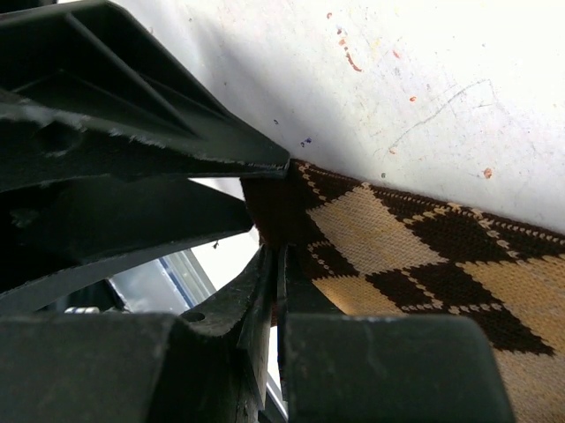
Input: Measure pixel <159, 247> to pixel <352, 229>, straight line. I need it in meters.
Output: 0.069
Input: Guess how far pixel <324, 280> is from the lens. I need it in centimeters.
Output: 14.8
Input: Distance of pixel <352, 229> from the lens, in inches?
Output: 5.0
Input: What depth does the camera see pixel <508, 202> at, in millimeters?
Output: 90
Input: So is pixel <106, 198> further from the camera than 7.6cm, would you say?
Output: yep
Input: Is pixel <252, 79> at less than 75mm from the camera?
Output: nope
